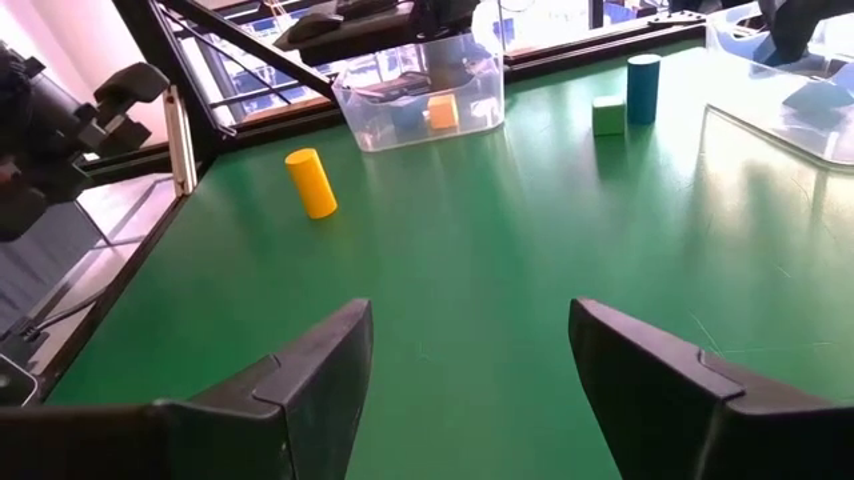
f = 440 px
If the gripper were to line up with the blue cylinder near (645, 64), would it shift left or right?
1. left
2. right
2
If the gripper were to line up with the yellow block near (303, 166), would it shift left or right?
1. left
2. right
1
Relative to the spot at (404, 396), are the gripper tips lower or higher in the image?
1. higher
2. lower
1
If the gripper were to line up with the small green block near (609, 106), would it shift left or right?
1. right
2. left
1
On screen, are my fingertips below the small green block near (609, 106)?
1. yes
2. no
1
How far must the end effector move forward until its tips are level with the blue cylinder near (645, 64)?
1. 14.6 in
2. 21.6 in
1
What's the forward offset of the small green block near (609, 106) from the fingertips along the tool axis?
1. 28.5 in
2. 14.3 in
2
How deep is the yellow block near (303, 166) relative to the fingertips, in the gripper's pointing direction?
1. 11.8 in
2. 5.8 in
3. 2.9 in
1
